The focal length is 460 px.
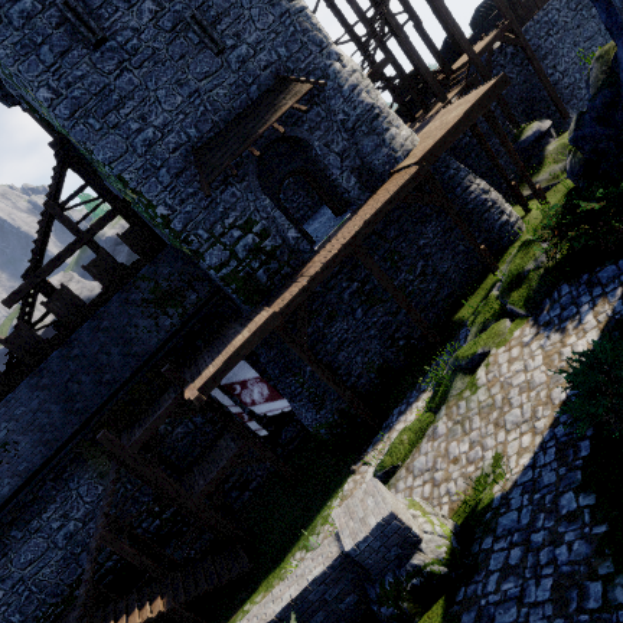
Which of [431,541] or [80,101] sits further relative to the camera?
[80,101]

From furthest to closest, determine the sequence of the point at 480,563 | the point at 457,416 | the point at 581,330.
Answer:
the point at 457,416 → the point at 581,330 → the point at 480,563

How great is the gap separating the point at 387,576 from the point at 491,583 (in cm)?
166

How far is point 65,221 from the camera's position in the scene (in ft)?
64.0

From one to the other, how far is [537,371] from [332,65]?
48.1 feet

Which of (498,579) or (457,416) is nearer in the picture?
(498,579)

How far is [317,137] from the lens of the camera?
18827 mm

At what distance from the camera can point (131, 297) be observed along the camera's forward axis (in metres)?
19.0

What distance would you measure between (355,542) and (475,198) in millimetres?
16568

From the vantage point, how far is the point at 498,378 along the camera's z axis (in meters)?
10.8

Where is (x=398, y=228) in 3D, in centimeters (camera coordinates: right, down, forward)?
(378, -348, 1972)

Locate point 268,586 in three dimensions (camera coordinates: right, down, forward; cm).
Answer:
(-138, 916, 1495)

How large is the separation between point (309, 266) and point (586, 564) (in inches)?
537

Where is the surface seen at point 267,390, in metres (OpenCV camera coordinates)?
(-1.51, 2.82, 16.28)

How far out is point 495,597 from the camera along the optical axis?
19.7 ft

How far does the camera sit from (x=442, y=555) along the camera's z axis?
7.09m

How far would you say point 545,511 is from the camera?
22.4 feet

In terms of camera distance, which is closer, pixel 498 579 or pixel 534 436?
pixel 498 579

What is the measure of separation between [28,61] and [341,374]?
15.1m

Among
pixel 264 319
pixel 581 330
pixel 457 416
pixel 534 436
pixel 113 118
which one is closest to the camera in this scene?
pixel 534 436

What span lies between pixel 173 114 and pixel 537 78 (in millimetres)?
20519

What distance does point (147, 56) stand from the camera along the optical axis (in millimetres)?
16850

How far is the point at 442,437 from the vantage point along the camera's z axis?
11199 millimetres
